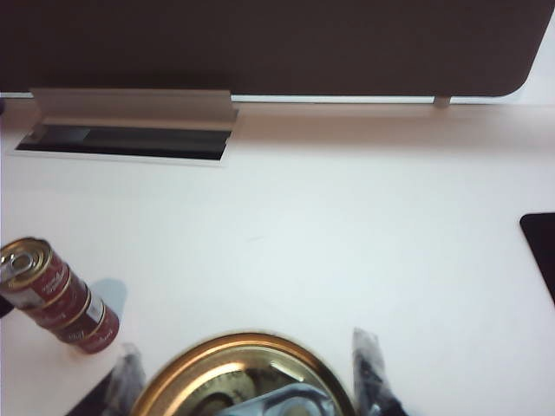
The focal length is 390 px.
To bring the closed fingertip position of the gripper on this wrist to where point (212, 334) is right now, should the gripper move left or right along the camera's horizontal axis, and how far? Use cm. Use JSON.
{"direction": "left", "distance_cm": 6.6}

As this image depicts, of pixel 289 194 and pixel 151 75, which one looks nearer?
pixel 289 194

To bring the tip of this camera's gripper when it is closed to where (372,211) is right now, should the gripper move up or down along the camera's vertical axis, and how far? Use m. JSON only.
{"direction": "up", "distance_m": 0.032}

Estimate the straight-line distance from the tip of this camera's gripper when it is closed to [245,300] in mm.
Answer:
355

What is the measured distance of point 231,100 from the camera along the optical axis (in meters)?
0.620

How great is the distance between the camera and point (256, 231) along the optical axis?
1.647ft

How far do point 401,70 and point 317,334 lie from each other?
1.263 ft

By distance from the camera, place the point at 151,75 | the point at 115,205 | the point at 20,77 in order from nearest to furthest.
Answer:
the point at 115,205
the point at 151,75
the point at 20,77

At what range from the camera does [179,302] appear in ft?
1.483

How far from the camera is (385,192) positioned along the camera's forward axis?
1.692 ft

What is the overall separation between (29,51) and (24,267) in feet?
1.643

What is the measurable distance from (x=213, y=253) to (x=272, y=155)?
7.15 inches

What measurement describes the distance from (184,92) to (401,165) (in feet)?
1.160

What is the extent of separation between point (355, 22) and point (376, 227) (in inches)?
10.66

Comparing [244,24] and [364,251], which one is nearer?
[364,251]

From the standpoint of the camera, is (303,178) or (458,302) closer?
(458,302)

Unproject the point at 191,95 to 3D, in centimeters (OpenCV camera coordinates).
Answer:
(-14.5, -17.6, 62.8)

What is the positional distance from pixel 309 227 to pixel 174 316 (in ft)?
0.623

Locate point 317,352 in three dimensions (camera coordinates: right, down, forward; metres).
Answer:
(0.035, 0.146, 0.397)

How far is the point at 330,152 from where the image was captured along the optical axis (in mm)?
577

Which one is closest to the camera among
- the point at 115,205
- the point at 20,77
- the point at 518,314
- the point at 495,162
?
the point at 518,314

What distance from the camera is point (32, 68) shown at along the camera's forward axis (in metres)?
0.694

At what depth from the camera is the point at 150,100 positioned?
65.3 cm

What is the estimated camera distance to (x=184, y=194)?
56.0cm

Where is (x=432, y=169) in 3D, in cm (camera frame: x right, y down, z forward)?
(20.2, -5.0, 53.2)

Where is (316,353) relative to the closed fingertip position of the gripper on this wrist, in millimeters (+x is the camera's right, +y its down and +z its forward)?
(43, 110, 301)

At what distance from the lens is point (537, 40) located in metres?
0.497
